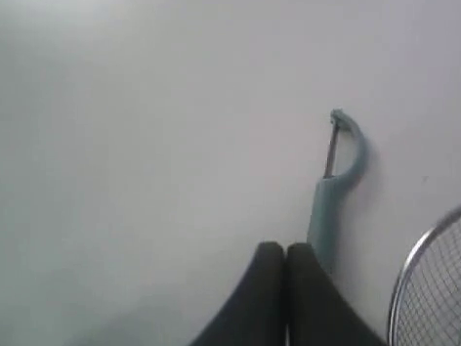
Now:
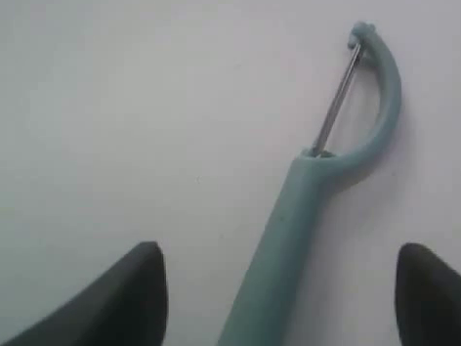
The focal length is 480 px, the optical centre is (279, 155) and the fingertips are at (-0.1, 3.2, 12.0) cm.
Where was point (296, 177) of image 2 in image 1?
[319, 190]
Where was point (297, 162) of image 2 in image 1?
[319, 183]
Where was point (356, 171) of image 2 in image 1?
[351, 181]
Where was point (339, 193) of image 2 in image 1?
[348, 192]
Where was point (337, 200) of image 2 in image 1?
[347, 196]
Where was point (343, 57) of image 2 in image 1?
[328, 128]
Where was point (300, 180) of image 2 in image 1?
[321, 191]
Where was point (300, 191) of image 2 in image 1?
[322, 195]
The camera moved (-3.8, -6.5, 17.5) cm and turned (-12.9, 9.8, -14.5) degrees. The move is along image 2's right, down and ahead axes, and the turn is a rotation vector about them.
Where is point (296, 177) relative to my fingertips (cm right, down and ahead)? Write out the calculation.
In image 1: (319, 190)
Lens distortion: small
Corrected for the turn = (319, 190) rotated by (12.9, -9.8, 14.5) degrees = (241, 81)
Disparity in y = 81 - 177 = -96 px
Pixels from centre = 81 - 155 = -74 px
Depth = (focal length · move down - pixels from centre · move ahead) / disparity = (480 · (-6.5) - (-74) · 17.5) / (-96) = (-3120 - (-1295)) / (-96) = -1825 / (-96) = 19.0 cm
Right of the camera = (x - centre x) · depth / focal length = (296 - 279) · 19.0 / 480 = 0.7 cm
Down from the camera = (y - centre y) · depth / focal length = (177 - 155) · 19.0 / 480 = 0.9 cm
Offset = (right, down, depth) - fingertips = (0.7, 0.9, 19.0) - (-0.1, 3.2, 12.0) = (0.8, -2.3, 7.0) cm
Would closing now pinch that exact spot? no
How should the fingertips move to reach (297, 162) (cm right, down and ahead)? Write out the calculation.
In image 1: (319, 183)
Lens distortion: small
Corrected for the turn = (319, 183) rotated by (12.9, -9.8, 14.5) degrees = (243, 74)
Disparity in y = 74 - 162 = -88 px
Pixels from centre = 74 - 155 = -81 px
Depth = (focal length · move down - pixels from centre · move ahead) / disparity = (480 · (-6.5) - (-81) · 17.5) / (-88) = (-3120 - (-1417.5)) / (-88) = -1702.5 / (-88) = 19.3 cm
Right of the camera = (x - centre x) · depth / focal length = (297 - 279) · 19.3 / 480 = 0.7 cm
Down from the camera = (y - centre y) · depth / focal length = (162 - 155) · 19.3 / 480 = 0.3 cm
Offset = (right, down, depth) - fingertips = (0.7, 0.3, 19.3) - (-0.1, 3.2, 12.0) = (0.8, -2.9, 7.3) cm
Would closing now pinch that exact spot? no
